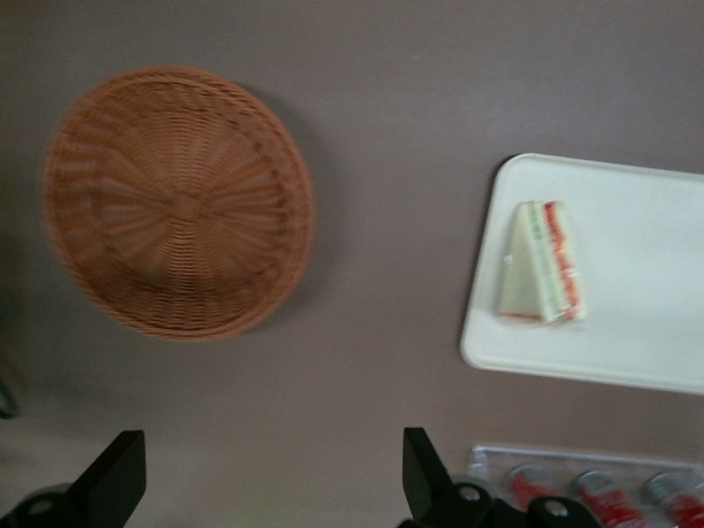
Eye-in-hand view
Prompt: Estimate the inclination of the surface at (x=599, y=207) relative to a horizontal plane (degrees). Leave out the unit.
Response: 0

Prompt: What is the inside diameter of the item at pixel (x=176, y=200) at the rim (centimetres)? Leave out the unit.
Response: 27.5

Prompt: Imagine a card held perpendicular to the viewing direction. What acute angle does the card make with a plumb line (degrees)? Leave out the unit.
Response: 74

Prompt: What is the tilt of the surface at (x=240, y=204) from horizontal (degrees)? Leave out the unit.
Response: 2

